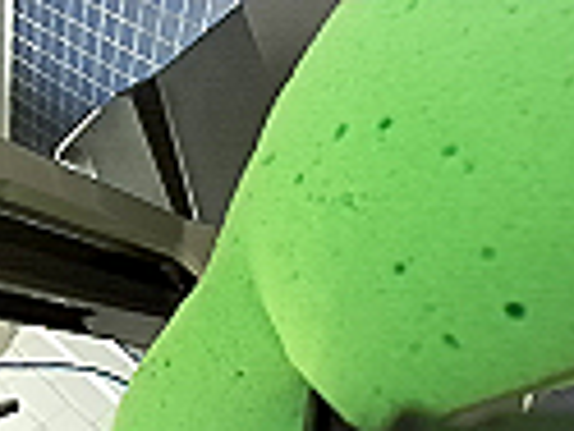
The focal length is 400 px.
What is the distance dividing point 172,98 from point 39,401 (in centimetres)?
84.5

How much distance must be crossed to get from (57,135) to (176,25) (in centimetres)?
50.3

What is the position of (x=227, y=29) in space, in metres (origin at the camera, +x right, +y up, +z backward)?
(-0.067, 0.208, -0.448)

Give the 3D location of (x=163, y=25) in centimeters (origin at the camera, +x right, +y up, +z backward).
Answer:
(-23.8, 36.7, -76.9)

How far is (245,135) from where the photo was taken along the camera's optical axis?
1.472 ft

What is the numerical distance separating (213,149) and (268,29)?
0.527 feet

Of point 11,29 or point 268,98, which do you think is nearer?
point 268,98

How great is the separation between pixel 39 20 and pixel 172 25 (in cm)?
40.6

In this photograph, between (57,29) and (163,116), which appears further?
(57,29)

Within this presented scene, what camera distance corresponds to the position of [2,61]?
3.314 ft

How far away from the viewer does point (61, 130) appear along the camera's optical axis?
101.9cm

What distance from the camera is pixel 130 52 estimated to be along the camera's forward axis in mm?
832

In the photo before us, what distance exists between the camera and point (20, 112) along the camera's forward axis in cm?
107.2

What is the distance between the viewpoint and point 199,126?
490 mm

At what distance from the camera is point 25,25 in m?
0.95

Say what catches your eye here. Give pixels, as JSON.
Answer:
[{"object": "bright green sponge", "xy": [461, 208]}]

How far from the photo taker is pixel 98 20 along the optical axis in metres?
0.84
